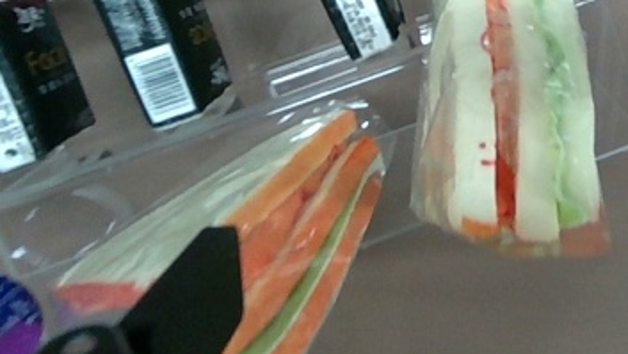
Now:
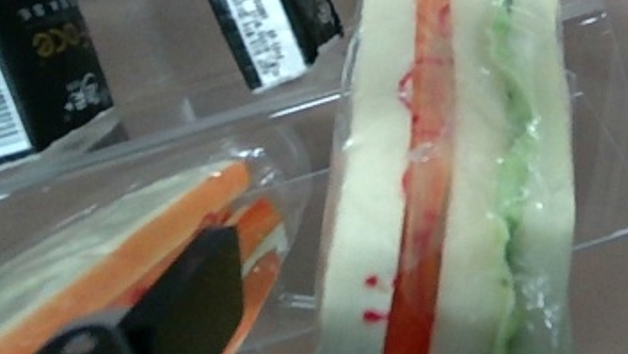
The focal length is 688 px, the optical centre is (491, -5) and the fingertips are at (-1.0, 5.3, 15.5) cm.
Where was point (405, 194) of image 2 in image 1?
[494, 100]
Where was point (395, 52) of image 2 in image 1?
[475, 19]
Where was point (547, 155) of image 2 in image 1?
[575, 77]
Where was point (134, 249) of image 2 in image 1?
[299, 162]
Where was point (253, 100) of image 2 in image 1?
[344, 70]
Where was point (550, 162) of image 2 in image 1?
[577, 81]
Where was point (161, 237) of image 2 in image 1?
[312, 156]
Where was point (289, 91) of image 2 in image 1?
[379, 60]
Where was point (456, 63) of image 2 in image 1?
[512, 24]
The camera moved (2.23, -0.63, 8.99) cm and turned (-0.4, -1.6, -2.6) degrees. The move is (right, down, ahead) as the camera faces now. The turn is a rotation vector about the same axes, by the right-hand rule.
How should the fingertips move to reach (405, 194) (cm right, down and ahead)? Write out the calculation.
Same point in image 1: (494, 100)
Lens distortion: small
With the camera's turn undone = (494, 100) rotated by (0.4, 1.6, 2.6) degrees = (509, 96)
Parallax in x = 509 - 405 = 104 px
Pixels from centre = 509 - 491 = 18 px
Depth = (focal length * move right - pixels from centre * move ahead) / parallax = (688 * 2.23 - 18 * 8.99) / 104 = (1534.24 - 161.82) / 104 = 1372.42 / 104 = 13.2 cm
Right of the camera = (x - centre x) * depth / focal length = (405 - 491) * 13.2 / 688 = -1.7 cm
Down from the camera = (y - centre y) * depth / focal length = (194 - (-5)) * 13.2 / 688 = 3.8 cm
Offset = (right, down, depth) - fingertips = (-1.7, 3.8, 13.2) - (-1.0, 5.3, 15.5) = (-0.7, -1.5, -2.3) cm
Would the fingertips close on that exact spot? maybe
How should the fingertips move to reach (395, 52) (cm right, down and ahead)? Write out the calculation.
Same point in image 1: (475, 19)
Lens distortion: small
With the camera's turn undone = (475, 19) rotated by (0.4, 1.6, 2.6) degrees = (493, 14)
Parallax in x = 493 - 395 = 98 px
Pixels from centre = 493 - 491 = 2 px
Depth = (focal length * move right - pixels from centre * move ahead) / parallax = (688 * 2.23 - 2 * 8.99) / 98 = (1534.24 - 17.98) / 98 = 1516.26 / 98 = 15.5 cm
Right of the camera = (x - centre x) * depth / focal length = (395 - 491) * 15.5 / 688 = -2.2 cm
Down from the camera = (y - centre y) * depth / focal length = (52 - (-5)) * 15.5 / 688 = 1.3 cm
Offset = (right, down, depth) - fingertips = (-2.2, 1.3, 15.5) - (-1.0, 5.3, 15.5) = (-1.2, -4.0, 0.0) cm
Would the fingertips close on that exact spot? no
